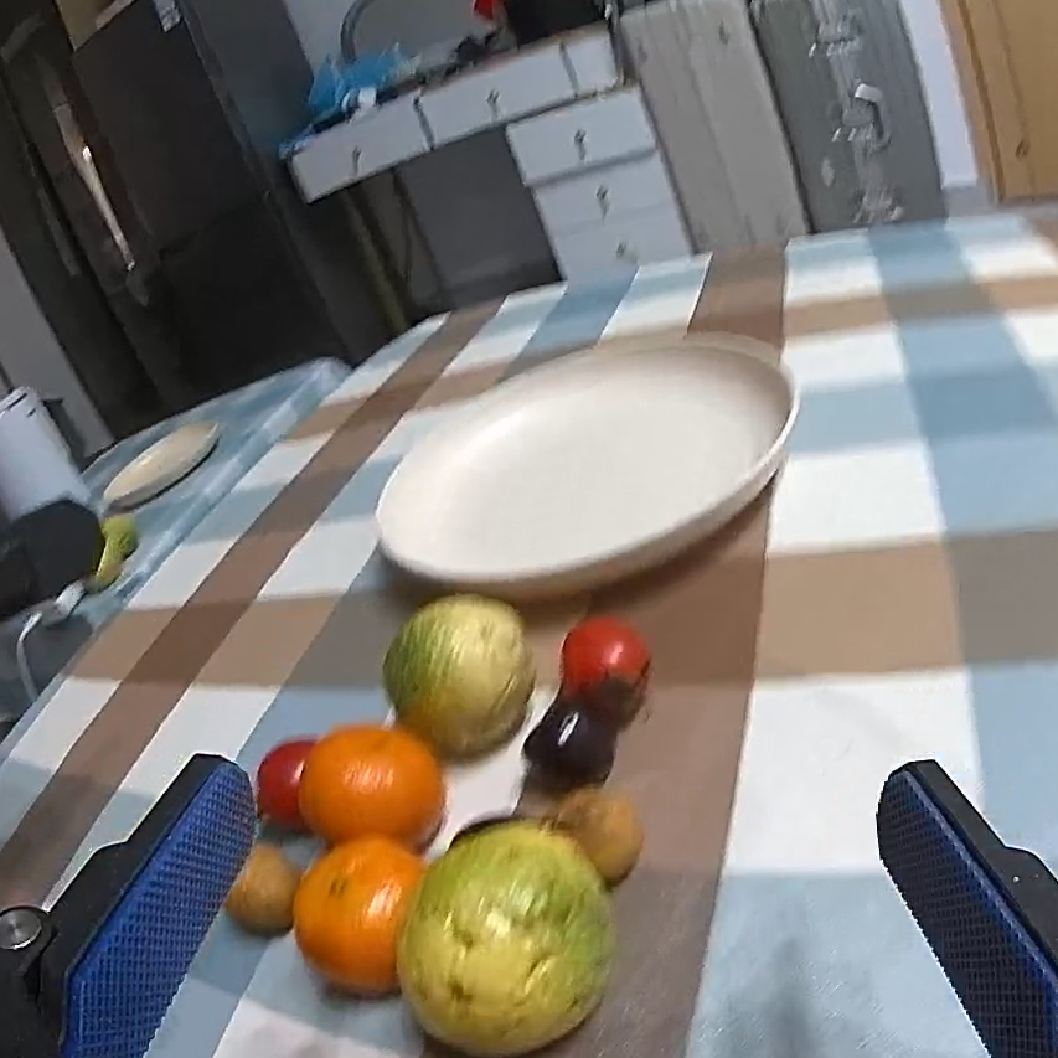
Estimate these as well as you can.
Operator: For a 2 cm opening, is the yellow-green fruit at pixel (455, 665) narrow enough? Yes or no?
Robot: no
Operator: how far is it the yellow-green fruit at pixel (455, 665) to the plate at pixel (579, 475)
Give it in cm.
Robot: about 16.1 cm
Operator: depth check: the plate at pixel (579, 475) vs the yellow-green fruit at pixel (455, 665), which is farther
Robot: the plate
